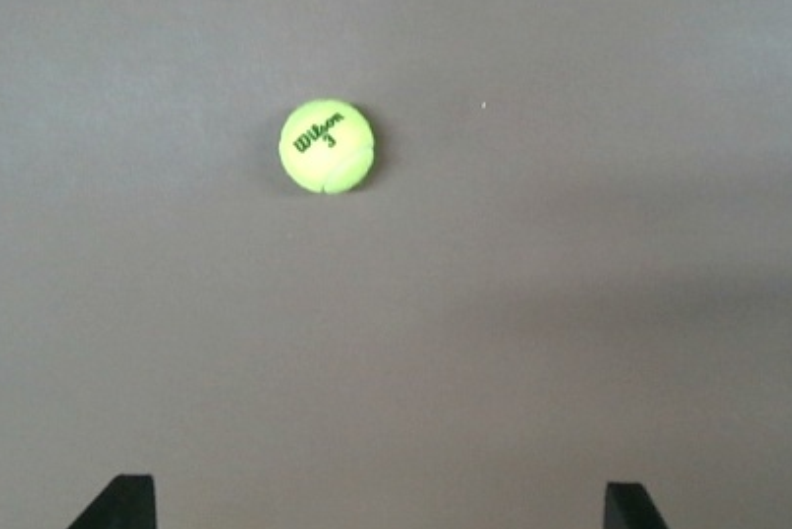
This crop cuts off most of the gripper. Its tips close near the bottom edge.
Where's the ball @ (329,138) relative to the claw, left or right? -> left
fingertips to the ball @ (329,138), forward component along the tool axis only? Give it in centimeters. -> 37.7
